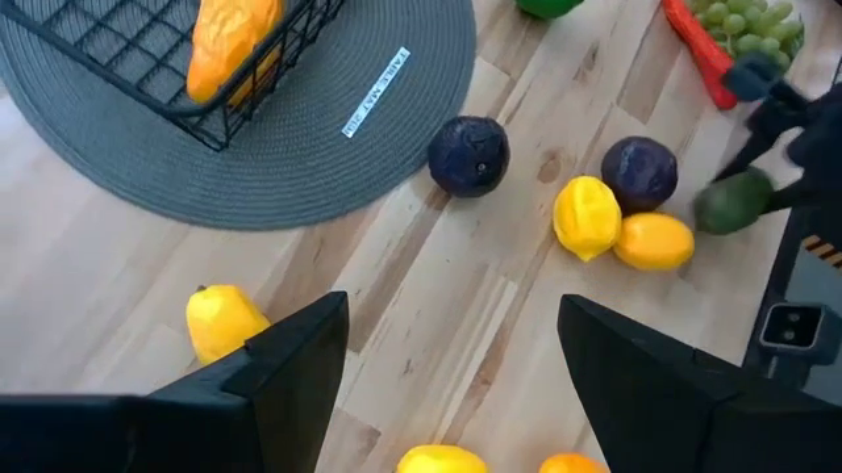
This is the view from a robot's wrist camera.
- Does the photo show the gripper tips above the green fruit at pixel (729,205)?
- nope
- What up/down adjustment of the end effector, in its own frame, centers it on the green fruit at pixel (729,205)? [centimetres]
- down by 3.9 centimetres
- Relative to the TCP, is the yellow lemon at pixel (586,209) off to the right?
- yep
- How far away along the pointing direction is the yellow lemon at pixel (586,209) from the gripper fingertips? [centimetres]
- 23.2 centimetres
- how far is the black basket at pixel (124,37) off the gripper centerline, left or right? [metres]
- left by 0.235 metres
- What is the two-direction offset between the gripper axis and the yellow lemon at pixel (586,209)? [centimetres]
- right by 11.8 centimetres, then down by 3.7 centimetres
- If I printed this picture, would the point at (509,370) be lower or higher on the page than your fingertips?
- lower
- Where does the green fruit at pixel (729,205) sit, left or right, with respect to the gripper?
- right
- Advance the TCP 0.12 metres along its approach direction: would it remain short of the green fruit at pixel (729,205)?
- yep
